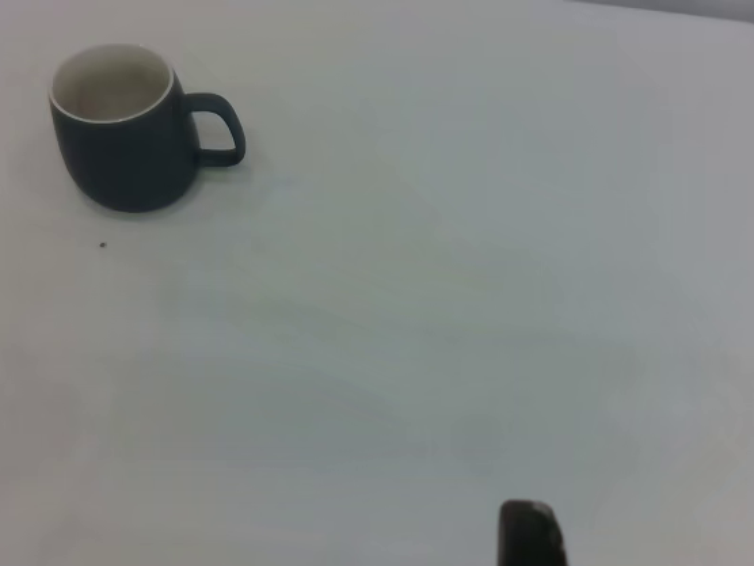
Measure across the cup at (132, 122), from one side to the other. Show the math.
Actual size ≈ 9.8 cm
Edge pixels: (65, 163), (184, 92)
Apparent size = √((184 - 65)² + (163 - 92)²) = 139 px
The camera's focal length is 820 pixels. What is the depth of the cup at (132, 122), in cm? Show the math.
Depth = focal length × actual size / apparent size = 820 × 9.8 / 139 = 57.8 cm
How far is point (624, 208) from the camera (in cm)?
62.5
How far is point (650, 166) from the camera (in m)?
0.65
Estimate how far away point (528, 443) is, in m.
0.52
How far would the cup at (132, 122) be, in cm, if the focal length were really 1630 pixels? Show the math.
Depth = focal length × actual size / apparent size = 1630 × 9.8 / 139 = 114.9 cm
